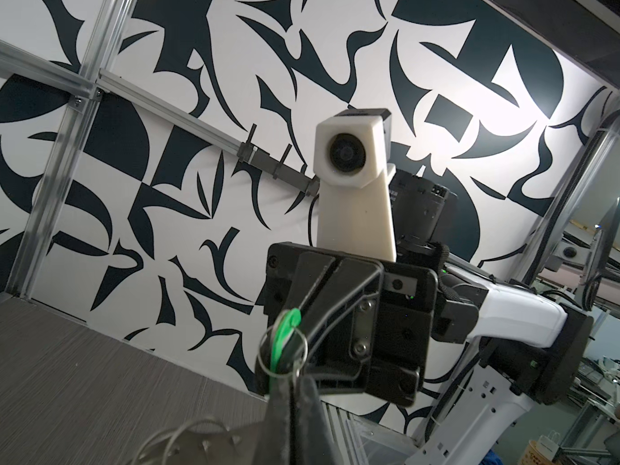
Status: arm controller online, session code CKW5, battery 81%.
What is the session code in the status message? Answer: The session code is CKW5.
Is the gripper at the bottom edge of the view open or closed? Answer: Its fingers look closed, with their tips together.
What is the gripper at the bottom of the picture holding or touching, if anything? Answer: It is holding a thin metal ring with a bright green piece attached.
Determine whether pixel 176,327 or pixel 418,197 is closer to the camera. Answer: pixel 418,197
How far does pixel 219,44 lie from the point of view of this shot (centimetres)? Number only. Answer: 58.7
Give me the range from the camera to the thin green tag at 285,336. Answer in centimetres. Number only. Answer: 11.4
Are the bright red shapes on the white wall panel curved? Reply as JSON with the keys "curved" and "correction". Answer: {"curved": true, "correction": "The shapes on the white panel are dark, almost black, not bright red."}
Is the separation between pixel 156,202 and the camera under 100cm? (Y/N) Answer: Y
